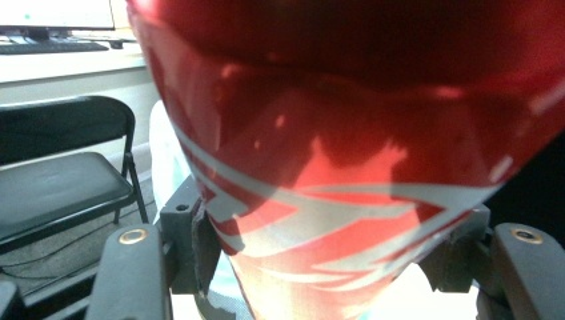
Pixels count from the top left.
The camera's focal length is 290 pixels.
In camera coordinates, the spot at pixel (5,203) has a depth of 33.4 inches.
The depth of the spot at pixel (129,156) is 39.6 inches.
Along the camera's viewing axis, the spot at pixel (7,154) is 28.0 inches out.
The depth at the spot at pixel (131,176) is 41.2 inches.
The distance from the camera to the spot at pixel (61,110) is 28.1 inches.
